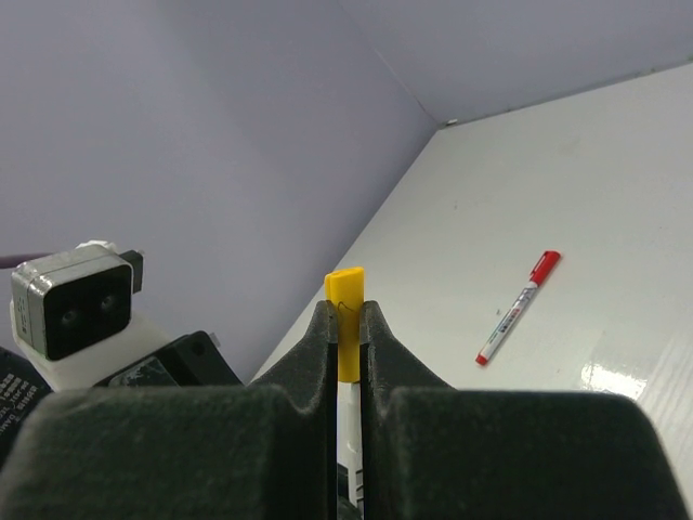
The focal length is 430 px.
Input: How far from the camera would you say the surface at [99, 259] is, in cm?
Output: Looks like 19.3 centimeters.
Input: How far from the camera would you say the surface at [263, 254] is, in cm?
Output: Depth: 80.0 centimeters.
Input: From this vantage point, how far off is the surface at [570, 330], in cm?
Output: 37.9 centimeters from the camera.
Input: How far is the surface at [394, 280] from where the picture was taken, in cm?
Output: It's 64.6 centimeters away.
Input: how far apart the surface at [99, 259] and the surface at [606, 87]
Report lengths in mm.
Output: 650 millimeters
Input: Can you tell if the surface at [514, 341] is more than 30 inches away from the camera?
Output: no
